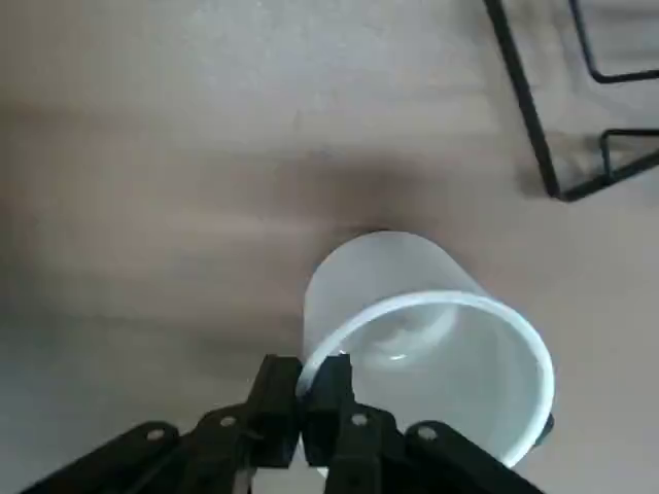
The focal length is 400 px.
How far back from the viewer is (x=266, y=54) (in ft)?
0.604

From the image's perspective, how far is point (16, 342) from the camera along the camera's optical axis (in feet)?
0.792

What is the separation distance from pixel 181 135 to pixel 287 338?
12.5 centimetres

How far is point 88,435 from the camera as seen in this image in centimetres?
26.5

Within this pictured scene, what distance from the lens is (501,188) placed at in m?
0.202

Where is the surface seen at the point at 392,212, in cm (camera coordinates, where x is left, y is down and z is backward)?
(-3.1, -2.0, -20.8)

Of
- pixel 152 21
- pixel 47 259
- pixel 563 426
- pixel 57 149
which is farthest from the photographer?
pixel 563 426

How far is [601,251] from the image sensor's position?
8.35 inches

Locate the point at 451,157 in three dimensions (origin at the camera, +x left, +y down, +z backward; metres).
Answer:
(-0.059, -0.046, -0.198)

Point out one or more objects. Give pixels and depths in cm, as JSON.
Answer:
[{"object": "cup", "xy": [428, 341], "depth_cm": 20.9}, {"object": "holder", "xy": [536, 137], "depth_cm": 19.2}]

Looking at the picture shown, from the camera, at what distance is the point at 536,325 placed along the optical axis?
0.228 meters

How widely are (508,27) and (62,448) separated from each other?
364 mm

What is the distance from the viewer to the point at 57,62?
187mm

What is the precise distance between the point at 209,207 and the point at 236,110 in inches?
2.03

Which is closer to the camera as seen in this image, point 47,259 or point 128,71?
point 128,71

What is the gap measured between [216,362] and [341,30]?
195 millimetres

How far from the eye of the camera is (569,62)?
18.2 cm

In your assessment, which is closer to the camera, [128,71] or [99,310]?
[128,71]
